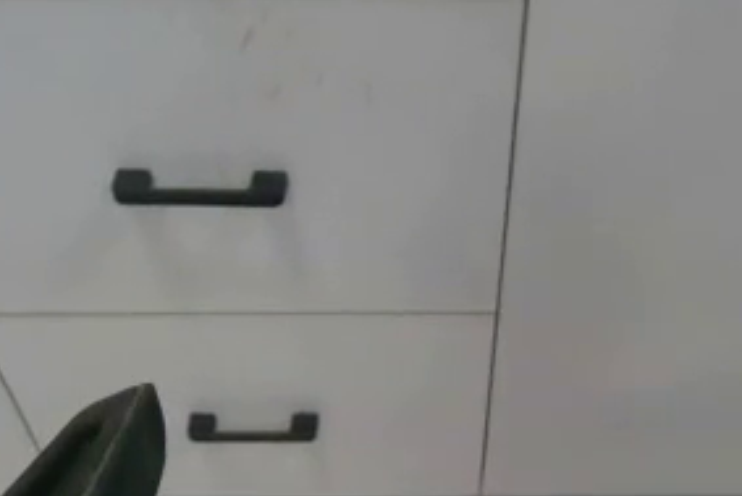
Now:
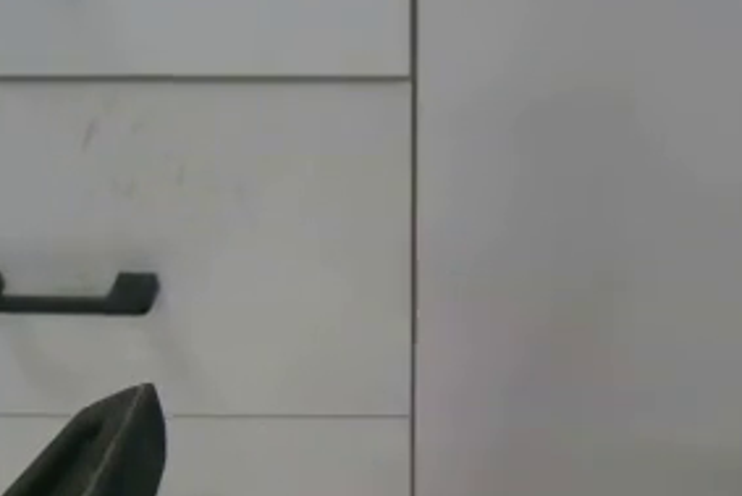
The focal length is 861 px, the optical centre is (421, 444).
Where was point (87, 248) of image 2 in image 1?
[228, 147]
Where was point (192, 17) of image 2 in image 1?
out of view
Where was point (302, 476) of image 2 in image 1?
[392, 374]
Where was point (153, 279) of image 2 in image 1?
[284, 176]
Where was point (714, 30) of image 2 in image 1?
out of view
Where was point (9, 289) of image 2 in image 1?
[158, 184]
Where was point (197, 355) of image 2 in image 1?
[312, 252]
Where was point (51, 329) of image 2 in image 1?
[186, 227]
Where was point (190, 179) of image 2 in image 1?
[326, 81]
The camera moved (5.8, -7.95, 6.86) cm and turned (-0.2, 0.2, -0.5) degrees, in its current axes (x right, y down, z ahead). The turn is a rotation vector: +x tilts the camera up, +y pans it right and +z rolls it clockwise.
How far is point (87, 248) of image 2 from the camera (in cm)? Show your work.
In image 1: (228, 147)
Lens distortion: small
Corrected for the turn = (228, 147) rotated by (0.2, -0.2, 0.5) degrees = (227, 142)
Parallax in x = 227 - 87 = 140 px
Pixels from centre = 227 - 421 = -194 px
Depth = (focal length · move right - pixels from centre · move ahead) / parallax = (861 · 5.8 - (-194) · 6.86) / 140 = (4993.8 - (-1330.84)) / 140 = 6324.64 / 140 = 45.2 cm
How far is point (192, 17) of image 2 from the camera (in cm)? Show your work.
In image 1: out of view, so can't triangulate
Depth ≈ 35.6 cm
